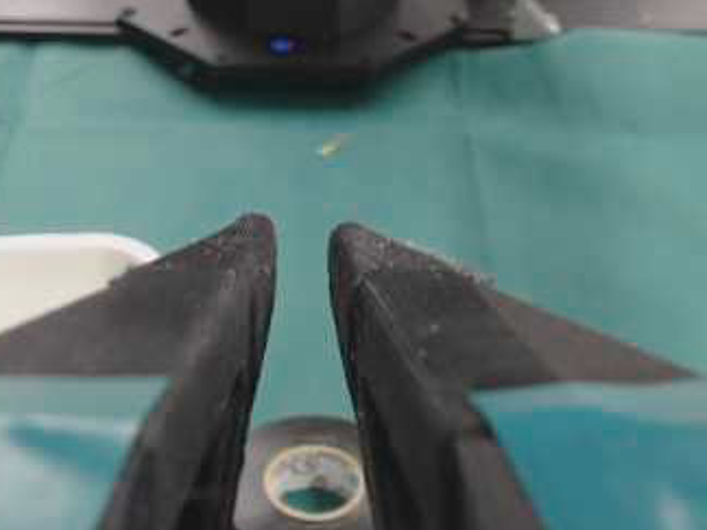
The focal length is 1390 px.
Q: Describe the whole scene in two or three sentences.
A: Two dark gripper fingers reach in over a surface covered with a teal-green cloth. A roll of black tape lies near the bottom, and part of a white container shows at the left. A dark piece of equipment with a blue spot stands along the top edge.
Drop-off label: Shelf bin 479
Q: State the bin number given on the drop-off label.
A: The bin number is 479.
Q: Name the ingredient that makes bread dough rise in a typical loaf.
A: Yeast
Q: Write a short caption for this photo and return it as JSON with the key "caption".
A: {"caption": "Gripper fingers above a green cloth with a few items on it"}
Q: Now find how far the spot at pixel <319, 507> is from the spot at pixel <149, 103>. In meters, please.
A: 0.307
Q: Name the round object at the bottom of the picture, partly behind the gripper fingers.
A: It is a roll of black tape.
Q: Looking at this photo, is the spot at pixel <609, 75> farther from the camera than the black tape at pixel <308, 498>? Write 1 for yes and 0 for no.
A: 1
